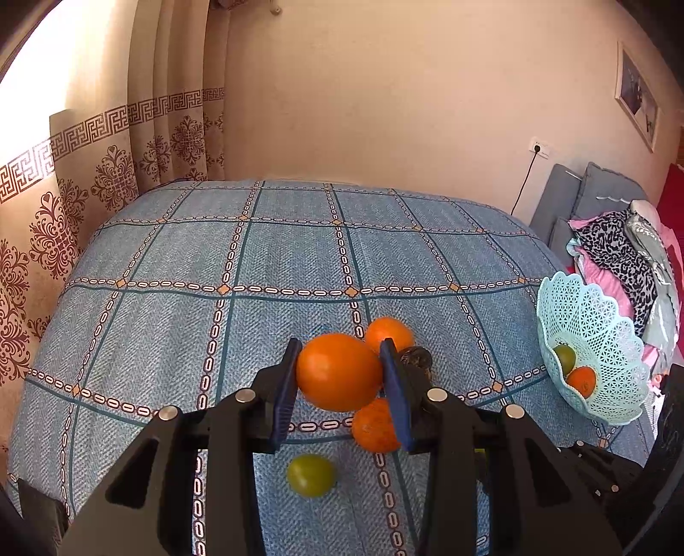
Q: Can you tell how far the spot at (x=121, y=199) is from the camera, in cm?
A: Roughly 35.8 cm.
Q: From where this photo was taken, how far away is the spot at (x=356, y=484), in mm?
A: Roughly 137 mm.
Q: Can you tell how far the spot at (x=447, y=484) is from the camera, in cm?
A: Roughly 4.4 cm.
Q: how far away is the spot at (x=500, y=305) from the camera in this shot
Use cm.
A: Roughly 28.3 cm.
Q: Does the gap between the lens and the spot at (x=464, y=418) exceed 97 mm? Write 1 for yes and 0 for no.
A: 0
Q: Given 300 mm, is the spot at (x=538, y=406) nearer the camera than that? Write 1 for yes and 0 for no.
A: 1
